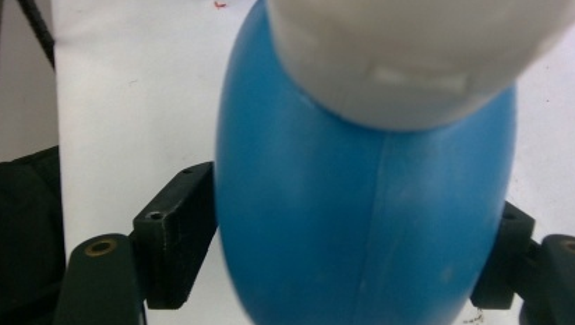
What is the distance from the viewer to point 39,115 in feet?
3.144

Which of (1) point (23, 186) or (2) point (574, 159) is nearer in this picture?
(2) point (574, 159)

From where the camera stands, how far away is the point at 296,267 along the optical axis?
7.1cm

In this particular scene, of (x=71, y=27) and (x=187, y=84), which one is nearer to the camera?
(x=187, y=84)

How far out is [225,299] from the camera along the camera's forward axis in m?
0.189

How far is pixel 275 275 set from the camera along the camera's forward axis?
0.238 feet

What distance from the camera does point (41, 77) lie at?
1.005 metres

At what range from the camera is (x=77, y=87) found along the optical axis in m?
0.244

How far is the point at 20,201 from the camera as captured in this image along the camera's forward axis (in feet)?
1.014

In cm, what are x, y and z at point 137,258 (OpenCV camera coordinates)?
(-3.4, 2.2, 6.9)

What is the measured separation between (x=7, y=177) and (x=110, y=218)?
0.691 feet

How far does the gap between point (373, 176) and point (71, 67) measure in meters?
0.281

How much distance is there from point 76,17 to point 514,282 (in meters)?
0.349

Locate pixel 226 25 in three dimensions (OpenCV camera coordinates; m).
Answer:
(-0.052, -0.118, 0.261)

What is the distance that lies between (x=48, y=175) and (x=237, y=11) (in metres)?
0.268

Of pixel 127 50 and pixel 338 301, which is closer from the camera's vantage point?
pixel 338 301

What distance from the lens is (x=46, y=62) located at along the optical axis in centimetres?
102.4
